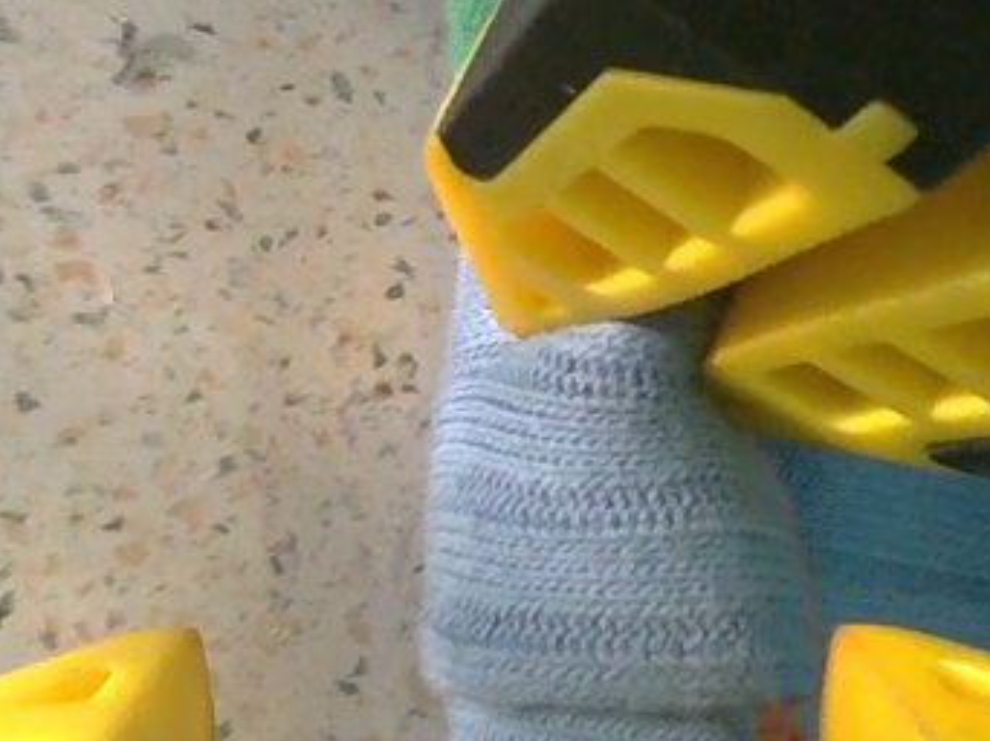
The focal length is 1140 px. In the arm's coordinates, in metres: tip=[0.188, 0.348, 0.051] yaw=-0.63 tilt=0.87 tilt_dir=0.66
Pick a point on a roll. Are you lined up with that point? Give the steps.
Roll: at (600, 574)
Spot straight below the gripper: (405, 692)
Offset right in the image ~ 0.009 m
Offset up in the image ~ 0.009 m
Image right, in the arm's axes = (cos(yaw), sin(yaw)) = (cos(-0.63), sin(-0.63)) = (0.808, -0.589)
Image up, in the arm's axes = (-sin(yaw), cos(yaw)) = (0.589, 0.808)
Move = offset right * image right + offset up * image up = 0.009 * (0.808, -0.589) + 0.009 * (0.589, 0.808) = (0.013, 0.002) m
Goal = tip + move = (0.188, 0.348) + (0.013, 0.002) = (0.201, 0.350) m
Distance to move = sqrt(0.013**2 + 0.002**2) = 0.013 m
Lined up (within 0.02 m)? 0.013 < 0.02, so yes
